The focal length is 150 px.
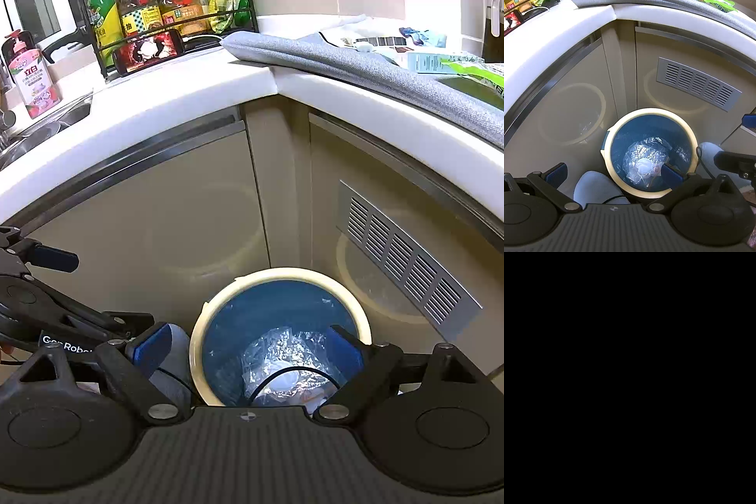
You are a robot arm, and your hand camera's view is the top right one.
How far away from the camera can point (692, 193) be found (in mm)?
71

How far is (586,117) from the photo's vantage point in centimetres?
34.2

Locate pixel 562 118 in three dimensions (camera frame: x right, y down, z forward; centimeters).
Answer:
(-13.3, -1.5, 26.1)

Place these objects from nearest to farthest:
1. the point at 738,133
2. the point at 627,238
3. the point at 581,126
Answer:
the point at 627,238 < the point at 581,126 < the point at 738,133

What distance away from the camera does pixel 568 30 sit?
173mm

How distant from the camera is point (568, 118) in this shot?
0.919ft

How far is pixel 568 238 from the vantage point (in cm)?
3.6

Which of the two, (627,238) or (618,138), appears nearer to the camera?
(627,238)

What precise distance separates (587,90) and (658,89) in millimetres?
224

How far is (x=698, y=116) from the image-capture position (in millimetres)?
432

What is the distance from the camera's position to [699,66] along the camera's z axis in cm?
29.4

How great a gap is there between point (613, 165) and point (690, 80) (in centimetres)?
32.6

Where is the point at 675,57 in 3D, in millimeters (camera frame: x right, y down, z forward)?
(114, -164, 308)

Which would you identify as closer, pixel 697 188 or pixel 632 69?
pixel 697 188

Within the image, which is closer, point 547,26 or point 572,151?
point 547,26

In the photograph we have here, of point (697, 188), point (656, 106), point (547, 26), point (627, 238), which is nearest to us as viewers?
point (627, 238)

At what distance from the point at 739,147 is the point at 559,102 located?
1.861 feet

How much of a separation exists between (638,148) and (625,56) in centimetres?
39.8

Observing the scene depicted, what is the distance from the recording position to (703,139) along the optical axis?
501mm

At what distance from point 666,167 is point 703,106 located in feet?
1.09

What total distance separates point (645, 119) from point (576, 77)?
31.6 cm

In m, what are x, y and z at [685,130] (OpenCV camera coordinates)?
(0.186, 0.015, 0.454)

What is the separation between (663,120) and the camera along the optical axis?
0.51 m
